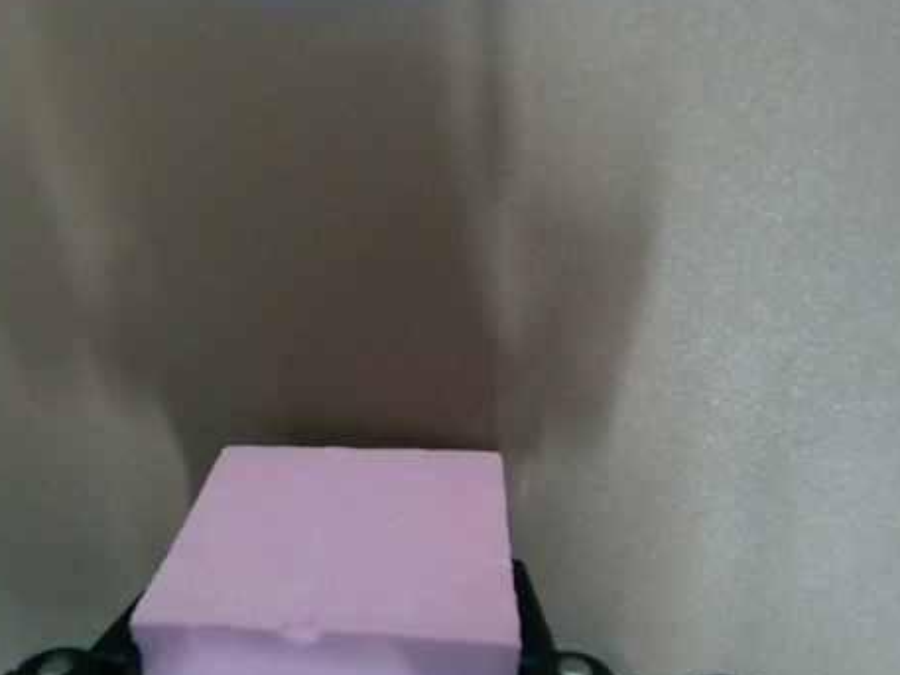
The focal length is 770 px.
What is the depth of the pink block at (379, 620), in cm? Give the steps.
True size ≈ 5.7 cm
Edges: (132, 620), (516, 620)
Size in the image = 516 − 132 = 384 px
Depth = focal length × true size ÷ size in the image = 770 × 5.7 ÷ 384 = 11.4 cm
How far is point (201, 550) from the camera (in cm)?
12.9
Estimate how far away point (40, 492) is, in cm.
19.3
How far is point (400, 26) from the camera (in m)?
0.136
